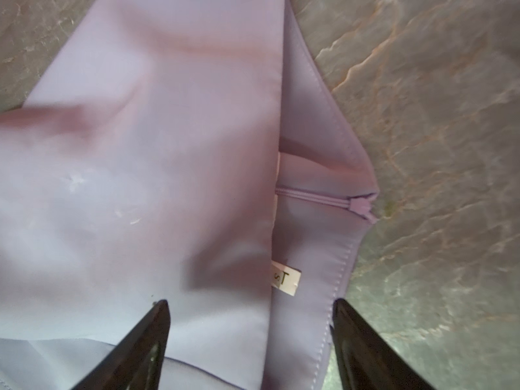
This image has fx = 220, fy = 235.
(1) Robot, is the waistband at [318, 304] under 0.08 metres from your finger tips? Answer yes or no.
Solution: yes
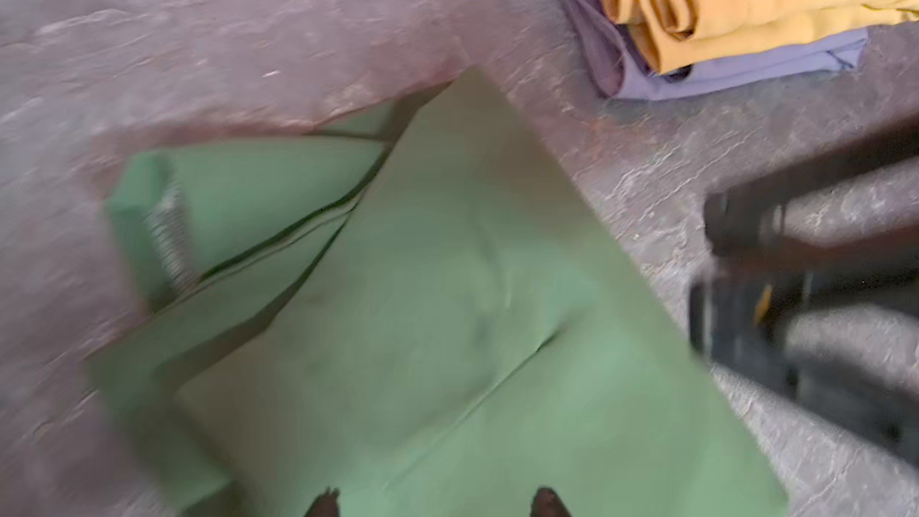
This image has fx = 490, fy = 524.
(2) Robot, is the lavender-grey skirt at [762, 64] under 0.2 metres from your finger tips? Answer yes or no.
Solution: no
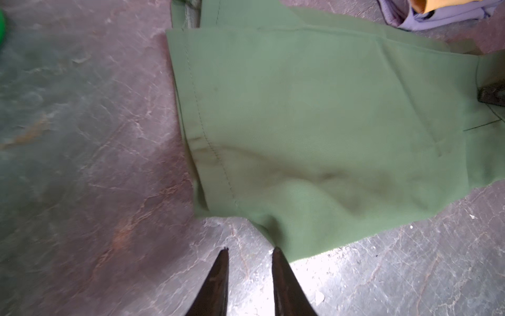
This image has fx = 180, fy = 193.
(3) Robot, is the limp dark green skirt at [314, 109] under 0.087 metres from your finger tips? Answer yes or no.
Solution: no
